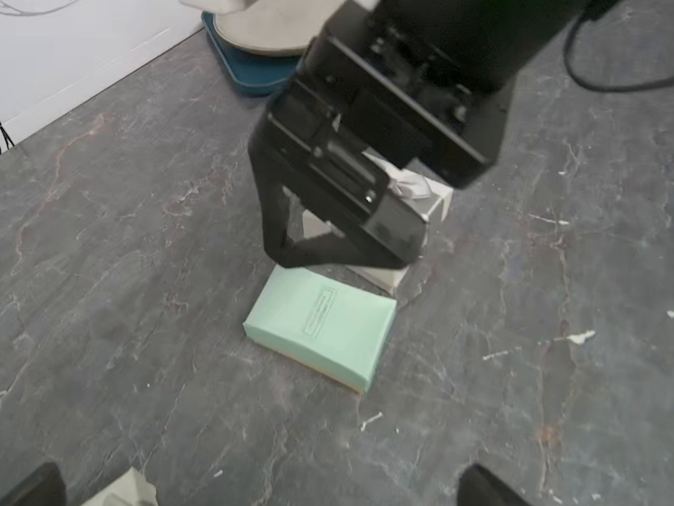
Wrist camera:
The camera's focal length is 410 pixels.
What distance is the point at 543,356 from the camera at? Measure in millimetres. 268 mm
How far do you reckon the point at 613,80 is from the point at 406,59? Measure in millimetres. 369 mm
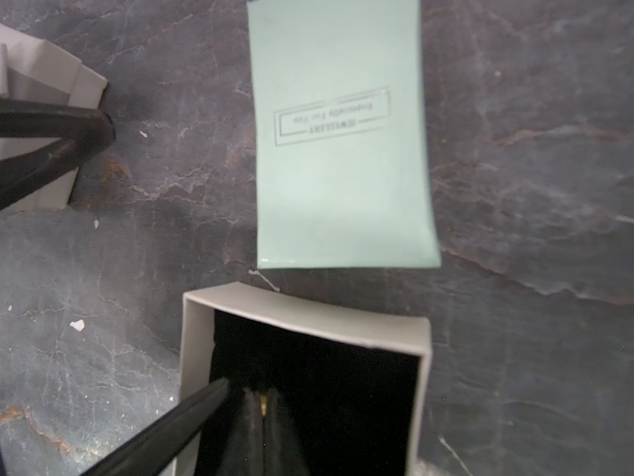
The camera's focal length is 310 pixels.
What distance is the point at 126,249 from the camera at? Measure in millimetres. 141 mm
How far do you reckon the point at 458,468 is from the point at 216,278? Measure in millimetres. 105 mm
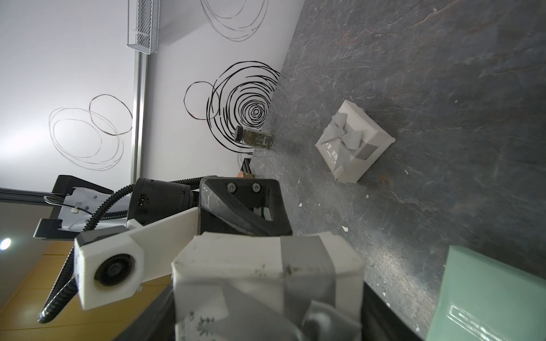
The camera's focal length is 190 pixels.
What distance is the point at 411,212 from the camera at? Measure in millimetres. 193 mm
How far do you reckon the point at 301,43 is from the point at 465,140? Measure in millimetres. 441 mm
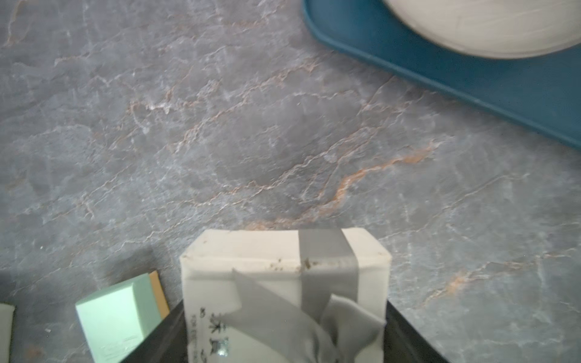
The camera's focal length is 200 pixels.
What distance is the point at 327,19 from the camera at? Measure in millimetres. 155 mm
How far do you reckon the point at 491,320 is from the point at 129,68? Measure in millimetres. 357 mm
